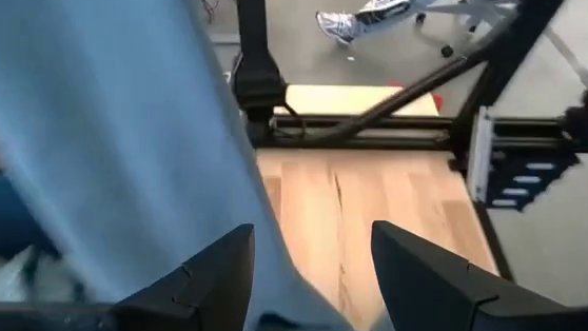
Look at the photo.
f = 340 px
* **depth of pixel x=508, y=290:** 6.3 cm
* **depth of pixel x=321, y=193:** 59.8 cm
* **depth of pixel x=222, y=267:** 7.1 cm
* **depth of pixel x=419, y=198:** 59.9 cm
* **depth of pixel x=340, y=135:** 65.8 cm
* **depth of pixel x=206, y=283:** 6.4 cm
